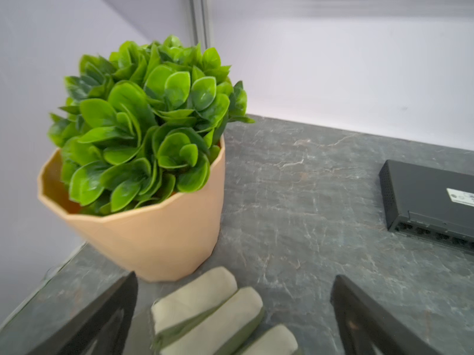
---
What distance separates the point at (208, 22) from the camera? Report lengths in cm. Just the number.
40.0

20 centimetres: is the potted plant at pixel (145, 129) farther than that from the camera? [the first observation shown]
No

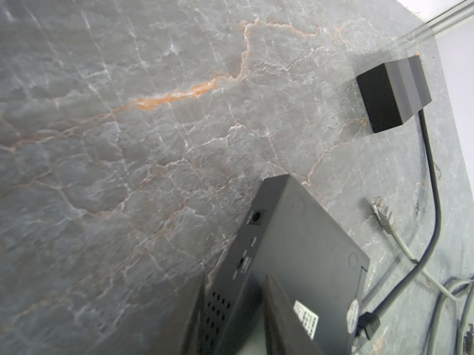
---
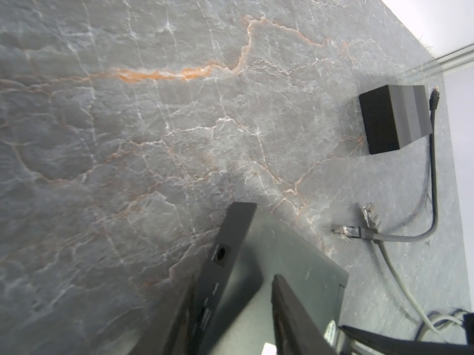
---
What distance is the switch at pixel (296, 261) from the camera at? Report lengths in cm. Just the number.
11.6

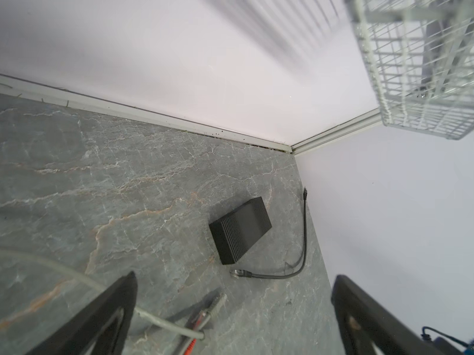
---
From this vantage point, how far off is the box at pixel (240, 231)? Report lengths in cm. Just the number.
34.7

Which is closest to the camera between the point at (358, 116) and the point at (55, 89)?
point at (55, 89)

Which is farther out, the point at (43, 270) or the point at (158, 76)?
point at (158, 76)

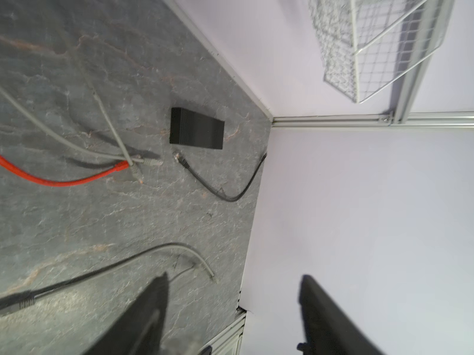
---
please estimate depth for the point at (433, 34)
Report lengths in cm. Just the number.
31.9

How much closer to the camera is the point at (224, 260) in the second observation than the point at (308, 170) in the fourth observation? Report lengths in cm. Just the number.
63.0

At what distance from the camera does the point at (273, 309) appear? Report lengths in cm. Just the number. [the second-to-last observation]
39.8

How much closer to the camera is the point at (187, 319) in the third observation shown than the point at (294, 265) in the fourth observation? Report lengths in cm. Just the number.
43.8

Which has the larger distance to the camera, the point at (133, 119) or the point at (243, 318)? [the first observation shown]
point at (243, 318)

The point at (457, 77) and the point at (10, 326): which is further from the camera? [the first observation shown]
point at (457, 77)

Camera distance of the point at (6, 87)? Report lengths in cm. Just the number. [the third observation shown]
7.2

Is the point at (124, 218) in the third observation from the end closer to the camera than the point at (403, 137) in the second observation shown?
Yes

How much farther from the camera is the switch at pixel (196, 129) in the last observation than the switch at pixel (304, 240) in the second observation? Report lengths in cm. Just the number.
30.1

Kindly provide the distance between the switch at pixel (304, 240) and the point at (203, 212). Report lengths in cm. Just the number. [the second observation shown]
5.9

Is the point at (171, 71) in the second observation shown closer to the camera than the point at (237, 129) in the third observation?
Yes

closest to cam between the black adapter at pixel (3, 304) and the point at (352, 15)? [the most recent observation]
point at (352, 15)

